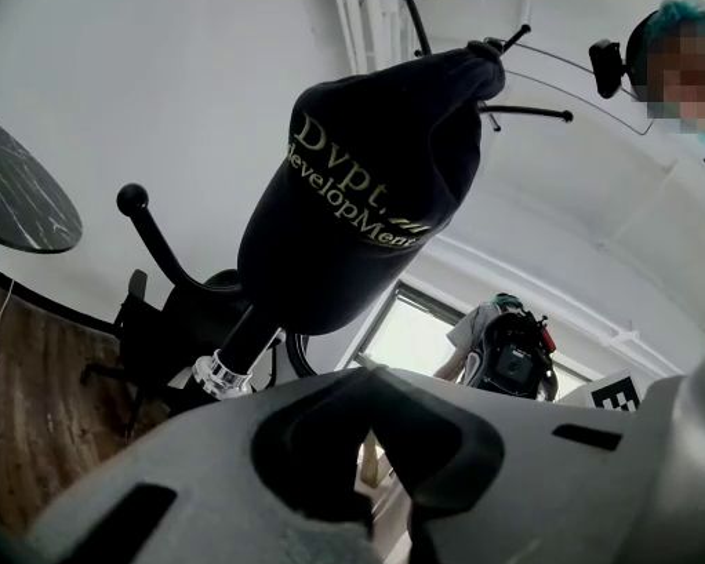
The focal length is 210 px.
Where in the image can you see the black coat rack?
(413, 13)

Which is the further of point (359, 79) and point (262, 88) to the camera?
point (262, 88)

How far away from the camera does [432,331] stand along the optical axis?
1.961 metres

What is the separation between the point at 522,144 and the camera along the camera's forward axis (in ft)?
4.541

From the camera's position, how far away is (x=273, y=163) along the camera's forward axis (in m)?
1.463

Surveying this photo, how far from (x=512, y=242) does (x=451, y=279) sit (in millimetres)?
750

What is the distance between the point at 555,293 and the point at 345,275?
5.627 feet

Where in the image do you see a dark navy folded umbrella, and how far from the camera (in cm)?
(353, 204), 9.1 cm

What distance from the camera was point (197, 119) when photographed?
2.855 feet

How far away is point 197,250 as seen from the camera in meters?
1.319

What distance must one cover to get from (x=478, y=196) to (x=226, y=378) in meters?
2.549

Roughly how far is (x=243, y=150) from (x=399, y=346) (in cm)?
212.9

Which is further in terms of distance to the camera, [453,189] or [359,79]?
[453,189]

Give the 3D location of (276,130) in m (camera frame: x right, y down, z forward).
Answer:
(-0.596, -1.138, 1.312)

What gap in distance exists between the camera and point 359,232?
97mm

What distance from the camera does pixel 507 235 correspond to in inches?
68.70

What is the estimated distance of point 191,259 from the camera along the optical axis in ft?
4.280

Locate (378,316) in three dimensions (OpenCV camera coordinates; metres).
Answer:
(0.258, 0.346, 2.053)

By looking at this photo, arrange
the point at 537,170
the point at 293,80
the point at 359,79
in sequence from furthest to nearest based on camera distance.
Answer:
the point at 537,170, the point at 293,80, the point at 359,79
